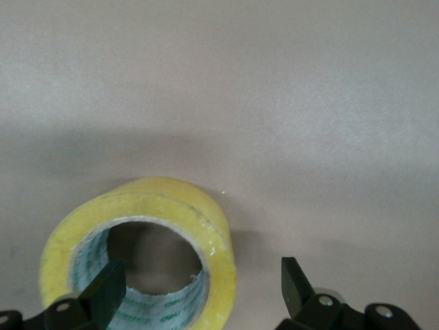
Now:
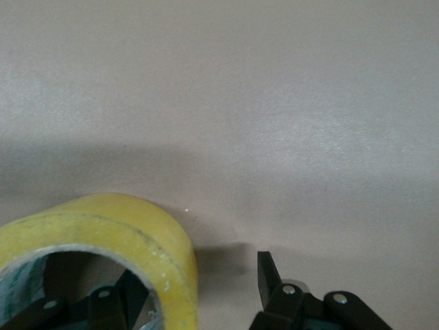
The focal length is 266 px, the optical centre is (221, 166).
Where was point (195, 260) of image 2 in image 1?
[230, 234]
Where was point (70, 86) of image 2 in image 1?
[128, 86]
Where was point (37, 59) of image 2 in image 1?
[101, 64]
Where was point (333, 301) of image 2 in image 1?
on the gripper
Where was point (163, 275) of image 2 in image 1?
[210, 242]
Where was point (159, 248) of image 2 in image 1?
[207, 221]
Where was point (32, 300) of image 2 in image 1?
[100, 260]
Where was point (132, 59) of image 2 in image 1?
[179, 62]
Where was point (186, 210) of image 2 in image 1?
[223, 192]
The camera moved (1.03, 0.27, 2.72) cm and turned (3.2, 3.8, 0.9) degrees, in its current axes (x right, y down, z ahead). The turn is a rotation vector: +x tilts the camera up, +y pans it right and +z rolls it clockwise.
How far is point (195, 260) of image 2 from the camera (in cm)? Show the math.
In image 1: (230, 234)
Lens distortion: small
Without the rotation = (230, 234) rotated by (-3.2, -3.8, -0.9) degrees = (214, 250)
Shift in x = 214 - 195 = 19 px
Pixels from centre = 214 - 221 = -7 px
Depth = (focal length * move right - pixels from centre * move ahead) / shift = (266 * 1.03 - (-7) * 2.72) / 19 = (273.98 - (-19.04)) / 19 = 293.02 / 19 = 15.4 cm
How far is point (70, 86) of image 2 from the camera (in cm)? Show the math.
In image 1: (128, 86)
Lens distortion: small
Without the rotation = (128, 86) rotated by (-3.2, -3.8, -0.9) degrees = (108, 102)
Shift in x = 108 - 70 = 38 px
Pixels from centre = 108 - 221 = -113 px
Depth = (focal length * move right - pixels from centre * move ahead) / shift = (266 * 1.03 - (-113) * 2.72) / 38 = (273.98 - (-307.36)) / 38 = 581.34 / 38 = 15.3 cm
